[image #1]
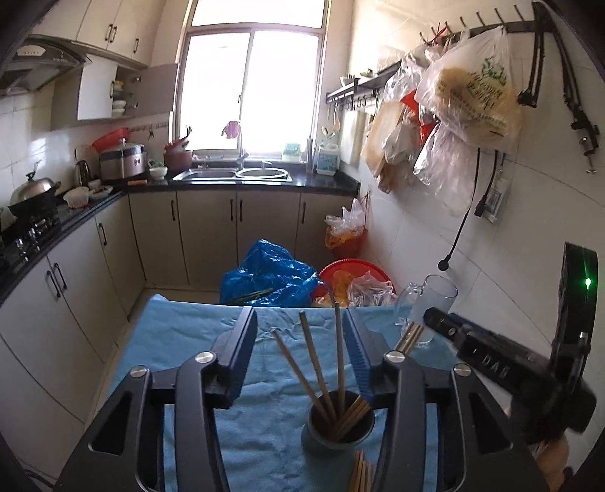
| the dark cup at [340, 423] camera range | 243mm |
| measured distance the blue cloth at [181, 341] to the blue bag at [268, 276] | 474mm |
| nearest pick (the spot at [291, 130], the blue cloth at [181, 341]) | the blue cloth at [181, 341] |
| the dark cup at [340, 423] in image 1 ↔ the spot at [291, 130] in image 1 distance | 1907mm |
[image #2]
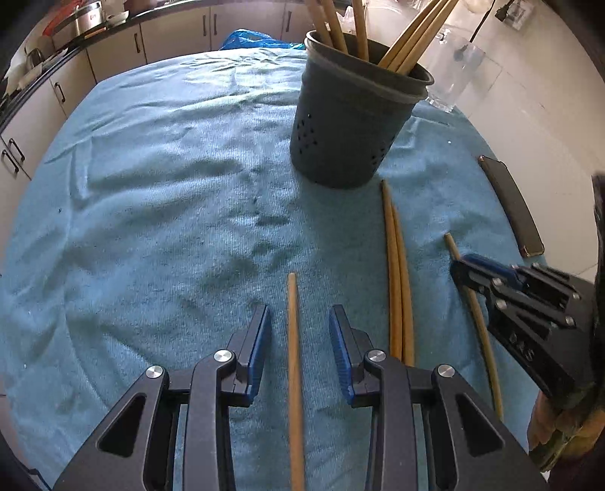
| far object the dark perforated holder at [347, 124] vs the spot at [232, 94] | the spot at [232, 94] |
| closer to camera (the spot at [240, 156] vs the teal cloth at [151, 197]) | the teal cloth at [151, 197] |
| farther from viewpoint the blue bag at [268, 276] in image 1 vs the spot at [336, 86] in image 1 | the spot at [336, 86] in image 1 |
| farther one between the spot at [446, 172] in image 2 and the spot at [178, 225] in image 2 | the spot at [446, 172] in image 2 |
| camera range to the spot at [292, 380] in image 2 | 117mm |
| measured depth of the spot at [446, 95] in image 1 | 344mm |
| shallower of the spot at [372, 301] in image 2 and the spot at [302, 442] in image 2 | the spot at [302, 442] in image 2 |
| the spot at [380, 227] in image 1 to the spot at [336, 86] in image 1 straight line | 1256mm |
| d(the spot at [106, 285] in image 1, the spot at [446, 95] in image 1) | 1618mm |
